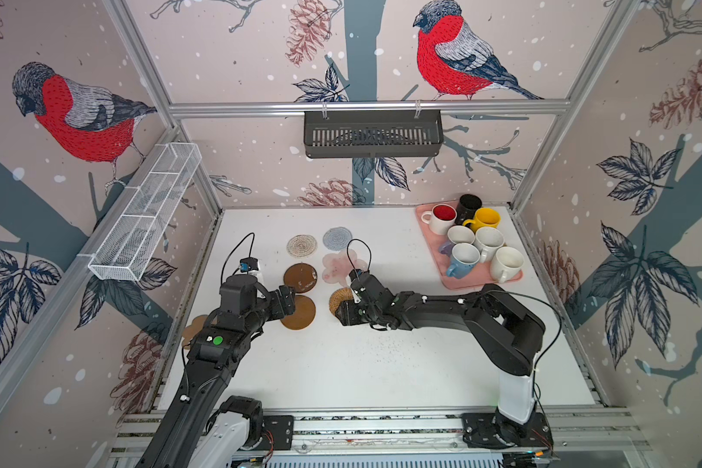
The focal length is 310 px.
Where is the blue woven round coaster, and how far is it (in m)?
(336, 238), 1.126 m
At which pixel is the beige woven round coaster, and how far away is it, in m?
(301, 245), 1.110 m
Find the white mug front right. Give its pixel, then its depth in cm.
(506, 262), 96.3 cm
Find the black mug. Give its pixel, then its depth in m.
(467, 206), 1.097 m
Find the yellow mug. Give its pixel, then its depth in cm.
(485, 217), 108.9 cm
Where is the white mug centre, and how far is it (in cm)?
(487, 239), 104.9 cm
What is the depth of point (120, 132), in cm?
78.5
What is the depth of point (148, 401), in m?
0.84
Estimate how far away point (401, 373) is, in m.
0.84
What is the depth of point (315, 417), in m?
0.78
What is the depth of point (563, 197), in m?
0.99
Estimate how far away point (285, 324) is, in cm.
92.4
